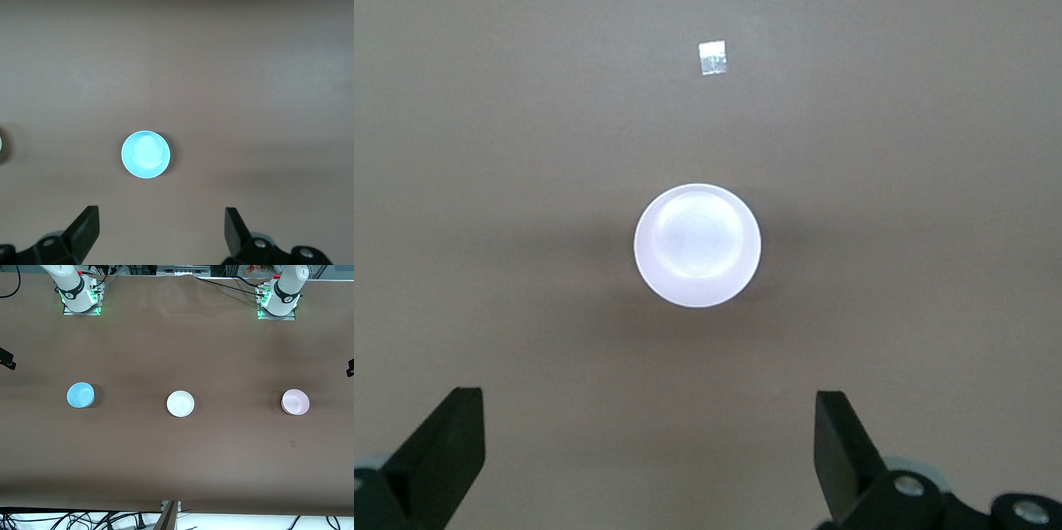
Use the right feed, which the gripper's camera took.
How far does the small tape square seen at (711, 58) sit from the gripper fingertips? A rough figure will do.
About 43cm.
